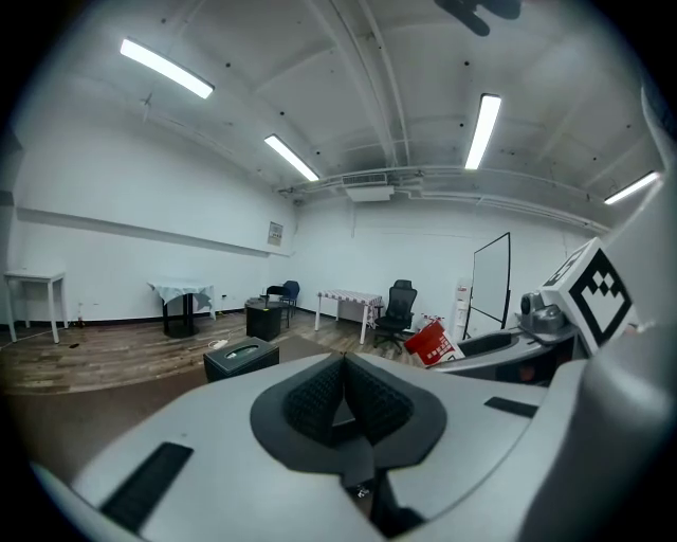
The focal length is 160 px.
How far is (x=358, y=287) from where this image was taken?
3.954 m

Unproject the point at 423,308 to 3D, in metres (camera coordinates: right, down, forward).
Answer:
(1.845, 0.817, 3.317)

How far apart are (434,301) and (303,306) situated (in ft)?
11.356

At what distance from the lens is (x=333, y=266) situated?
4249 millimetres

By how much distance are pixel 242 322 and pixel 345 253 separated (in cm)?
289.6

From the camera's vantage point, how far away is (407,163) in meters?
2.946

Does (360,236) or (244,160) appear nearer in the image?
(244,160)

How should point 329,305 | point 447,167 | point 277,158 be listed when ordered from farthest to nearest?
point 329,305, point 277,158, point 447,167

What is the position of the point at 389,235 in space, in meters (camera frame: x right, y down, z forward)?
(1.168, -0.884, 3.714)

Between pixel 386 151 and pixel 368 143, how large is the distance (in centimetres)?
39.5

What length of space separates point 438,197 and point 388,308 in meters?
2.544

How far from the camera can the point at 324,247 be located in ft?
14.427

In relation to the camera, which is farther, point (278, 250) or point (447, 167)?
point (278, 250)

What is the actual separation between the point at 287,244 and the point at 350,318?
2838mm

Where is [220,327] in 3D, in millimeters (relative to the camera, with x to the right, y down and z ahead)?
(-2227, 1025, 2461)

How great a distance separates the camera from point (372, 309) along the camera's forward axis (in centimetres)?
298.6

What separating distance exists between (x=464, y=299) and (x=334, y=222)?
3669 mm

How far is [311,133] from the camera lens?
2485 millimetres

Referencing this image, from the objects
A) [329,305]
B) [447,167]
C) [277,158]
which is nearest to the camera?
[447,167]

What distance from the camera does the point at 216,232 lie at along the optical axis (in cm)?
281.4

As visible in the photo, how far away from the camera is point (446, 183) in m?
3.019

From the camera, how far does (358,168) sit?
11.498 feet

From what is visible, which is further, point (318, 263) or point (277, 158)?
point (318, 263)
